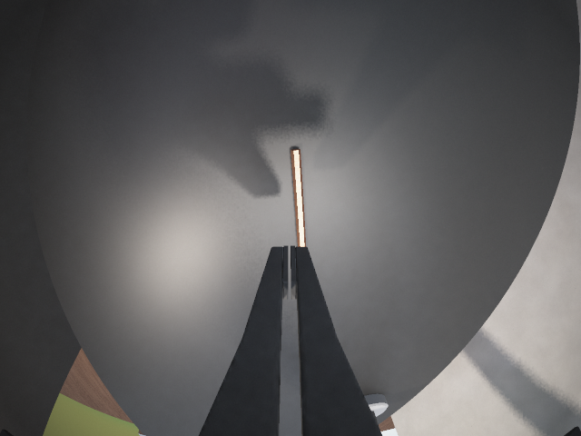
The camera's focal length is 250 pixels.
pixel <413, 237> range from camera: 172 mm.
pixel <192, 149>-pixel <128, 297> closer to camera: Pixel <192, 149>.
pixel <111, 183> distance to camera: 131 mm.
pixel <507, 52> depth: 112 mm.
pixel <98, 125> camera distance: 114 mm.
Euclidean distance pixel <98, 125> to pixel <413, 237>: 234 mm.
